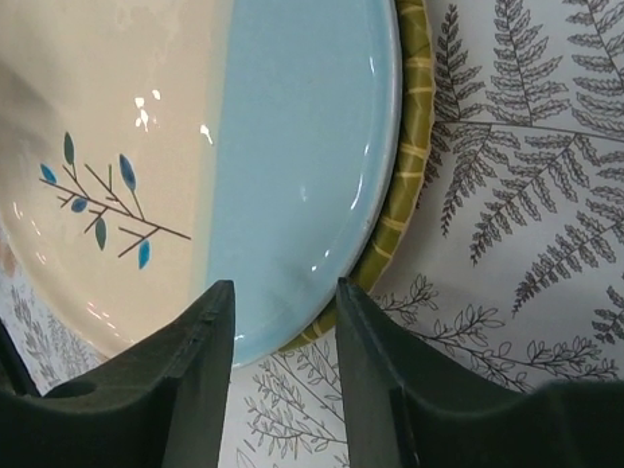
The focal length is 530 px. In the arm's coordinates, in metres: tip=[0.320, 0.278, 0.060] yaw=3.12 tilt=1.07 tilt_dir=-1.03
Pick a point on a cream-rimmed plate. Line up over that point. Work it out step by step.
Cream-rimmed plate: at (186, 55)
Where the gripper would land: (322, 285)
Offset right in the picture: about -0.052 m
Offset up in the picture: about 0.077 m
Picture right, in the arm's axes = (cos(yaw), sin(yaw)) = (cos(3.12), sin(3.12)) = (-1.000, 0.022)
Picture up, in the arm's axes = (-sin(yaw), cos(yaw)) = (-0.022, -1.000)
Move = offset right * picture right + offset up * picture up = -0.052 * (-1.000, 0.022) + 0.077 * (-0.022, -1.000) = (0.050, -0.078) m
Target = tip + move = (0.320, 0.278) + (0.050, -0.078) = (0.370, 0.200) m
Length of the move = sqrt(0.050^2 + (-0.078)^2) = 0.093 m
Lined up before the move (within 0.02 m)? 0.093 >= 0.02, so no
